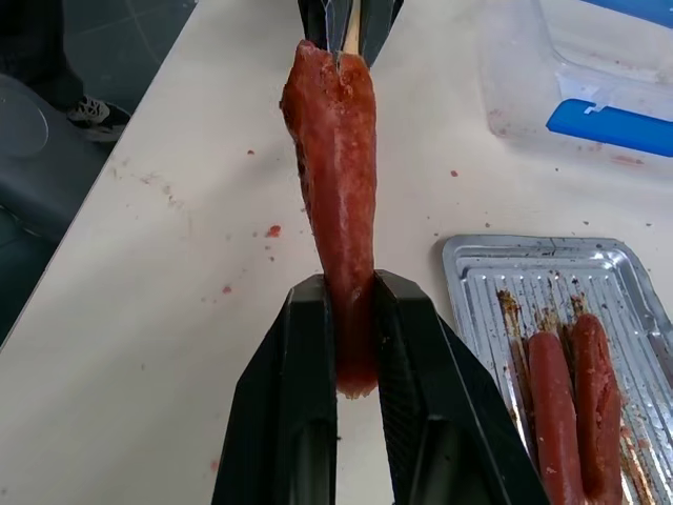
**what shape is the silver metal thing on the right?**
rectangular with rounded corners

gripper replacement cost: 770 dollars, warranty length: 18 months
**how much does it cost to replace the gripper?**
replacing the gripper costs 770 dollars.

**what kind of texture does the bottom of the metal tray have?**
raised parallel ridges

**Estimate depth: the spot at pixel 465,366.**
6.6 cm.

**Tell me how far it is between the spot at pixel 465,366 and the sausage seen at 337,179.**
4.7 cm.

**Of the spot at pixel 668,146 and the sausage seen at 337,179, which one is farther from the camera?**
The spot at pixel 668,146.

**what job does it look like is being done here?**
putting a sausage on a stick

